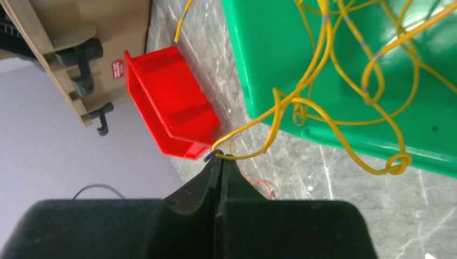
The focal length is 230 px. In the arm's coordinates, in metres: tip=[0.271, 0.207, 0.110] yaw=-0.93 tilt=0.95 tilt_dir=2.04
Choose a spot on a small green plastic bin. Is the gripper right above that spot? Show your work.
Small green plastic bin: pixel (269, 35)
Spot straight below the gripper: (322, 104)
Gap right in the picture ≈ -0.007 m
Gap up in the picture ≈ 0.068 m
Picture right, in the arm's axes = (cos(yaw), sin(yaw)) = (cos(-0.93), sin(-0.93)) = (0.598, -0.802)
Picture up, in the arm's axes = (-sin(yaw), cos(yaw)) = (0.802, 0.598)
Move = gap right × picture right + gap up × picture up = -0.007 × (0.598, -0.802) + 0.068 × (0.802, 0.598) = (0.050, 0.046) m
Goal = tip + move = (0.271, 0.207) + (0.050, 0.046) = (0.321, 0.253) m
Distance to move = √(0.050² + 0.046²) = 0.068 m
Lined up (within 0.02 m)? 0.068 ≥ 0.02, so no
